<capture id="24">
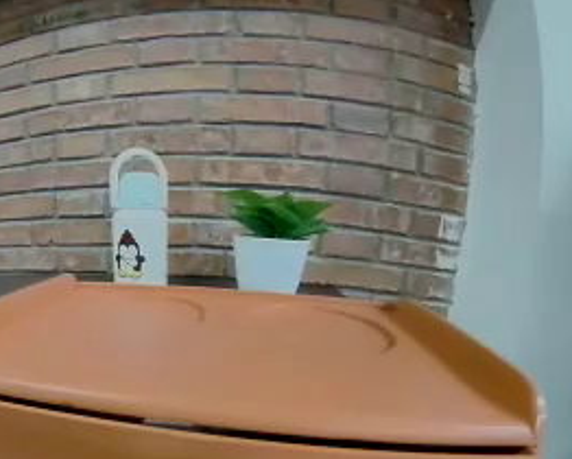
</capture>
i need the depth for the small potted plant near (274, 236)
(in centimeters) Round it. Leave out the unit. 46
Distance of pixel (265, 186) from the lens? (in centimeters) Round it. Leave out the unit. 67
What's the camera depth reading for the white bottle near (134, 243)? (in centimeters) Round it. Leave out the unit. 45
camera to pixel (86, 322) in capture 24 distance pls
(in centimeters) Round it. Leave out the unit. 14
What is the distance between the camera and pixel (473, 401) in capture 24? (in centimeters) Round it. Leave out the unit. 11
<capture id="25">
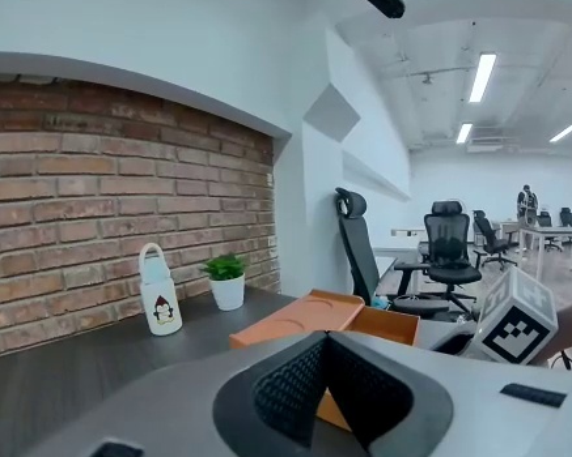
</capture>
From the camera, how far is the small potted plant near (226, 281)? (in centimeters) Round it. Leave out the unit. 56
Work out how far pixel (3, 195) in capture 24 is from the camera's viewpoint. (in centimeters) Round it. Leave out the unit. 59
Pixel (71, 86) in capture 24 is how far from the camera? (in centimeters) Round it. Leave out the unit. 61
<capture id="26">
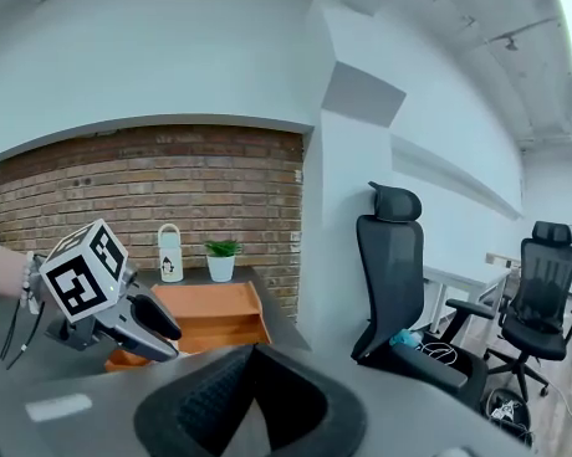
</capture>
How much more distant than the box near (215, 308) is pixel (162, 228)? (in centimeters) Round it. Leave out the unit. 28
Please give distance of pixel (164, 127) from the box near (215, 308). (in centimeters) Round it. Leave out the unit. 87
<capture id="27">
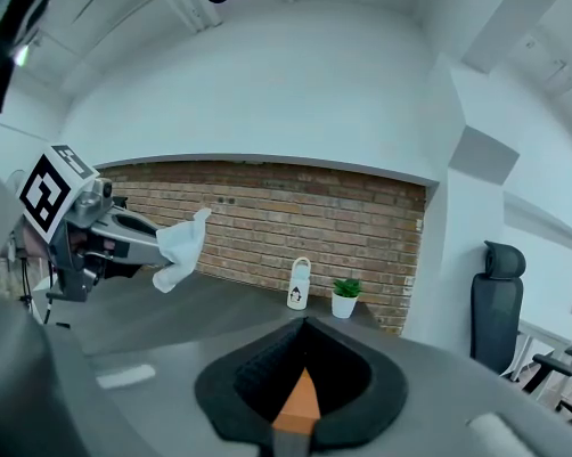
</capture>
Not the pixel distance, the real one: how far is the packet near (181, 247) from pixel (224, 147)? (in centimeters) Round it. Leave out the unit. 84
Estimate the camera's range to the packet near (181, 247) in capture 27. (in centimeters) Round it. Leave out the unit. 18
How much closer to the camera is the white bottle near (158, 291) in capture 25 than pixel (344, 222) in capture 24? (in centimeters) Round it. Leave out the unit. 24
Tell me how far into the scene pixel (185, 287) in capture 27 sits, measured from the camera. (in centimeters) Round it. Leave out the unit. 74
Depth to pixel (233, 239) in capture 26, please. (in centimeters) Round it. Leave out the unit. 87
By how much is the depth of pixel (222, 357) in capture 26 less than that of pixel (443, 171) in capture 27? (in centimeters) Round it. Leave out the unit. 52
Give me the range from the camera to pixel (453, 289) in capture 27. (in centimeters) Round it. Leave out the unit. 55
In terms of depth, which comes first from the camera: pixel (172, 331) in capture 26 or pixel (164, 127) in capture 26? pixel (172, 331) in capture 26
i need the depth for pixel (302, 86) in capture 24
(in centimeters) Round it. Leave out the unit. 67
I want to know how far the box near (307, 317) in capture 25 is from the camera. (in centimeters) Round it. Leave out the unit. 36
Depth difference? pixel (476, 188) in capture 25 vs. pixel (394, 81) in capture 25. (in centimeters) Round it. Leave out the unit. 106
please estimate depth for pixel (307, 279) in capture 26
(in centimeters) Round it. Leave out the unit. 93
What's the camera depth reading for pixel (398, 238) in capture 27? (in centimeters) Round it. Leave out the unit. 80
